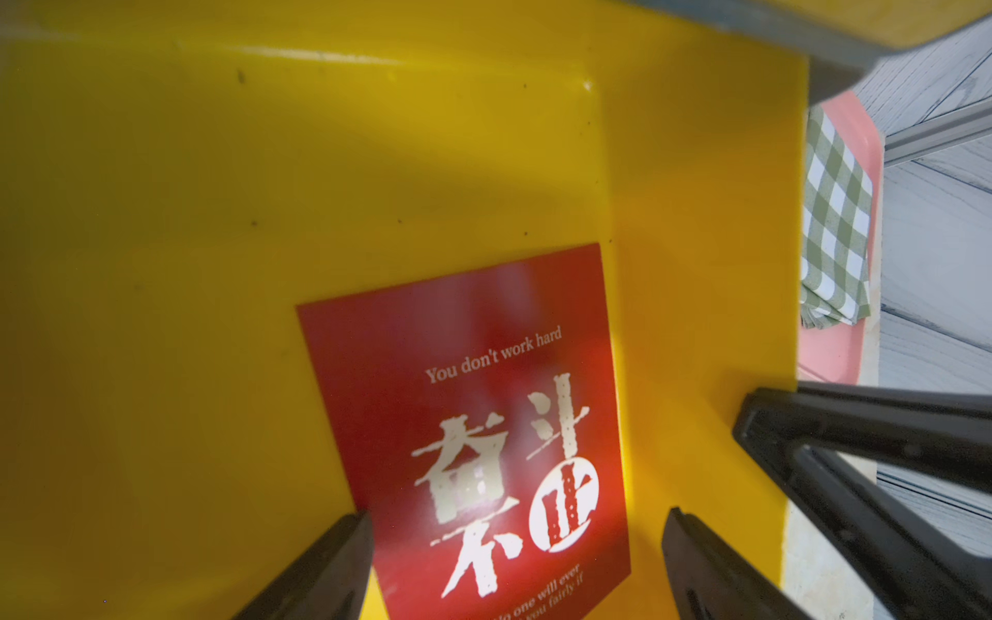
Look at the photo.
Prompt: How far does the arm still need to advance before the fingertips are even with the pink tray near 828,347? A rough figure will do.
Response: 25cm.

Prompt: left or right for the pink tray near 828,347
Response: Right.

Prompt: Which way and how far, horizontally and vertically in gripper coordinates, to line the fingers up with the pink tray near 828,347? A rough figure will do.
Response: Right by 34cm, then down by 9cm.

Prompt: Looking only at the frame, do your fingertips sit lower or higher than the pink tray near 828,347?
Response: Lower.

